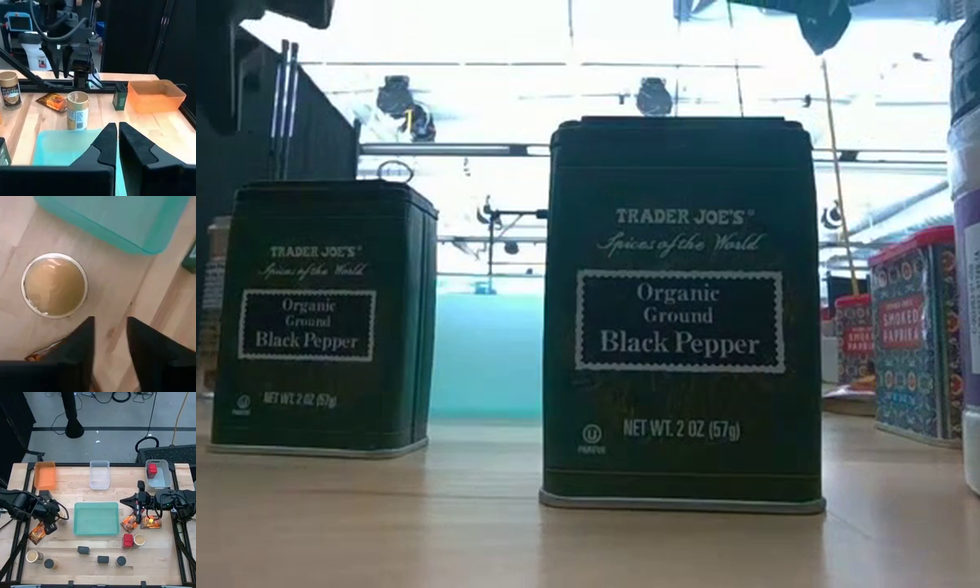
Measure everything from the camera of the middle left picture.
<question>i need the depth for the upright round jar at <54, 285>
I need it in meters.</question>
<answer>The distance between the lens and the upright round jar at <54, 285> is 0.263 m.</answer>
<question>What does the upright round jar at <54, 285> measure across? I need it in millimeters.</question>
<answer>To grasp the upright round jar at <54, 285>, the gripper must open about 97 mm.</answer>
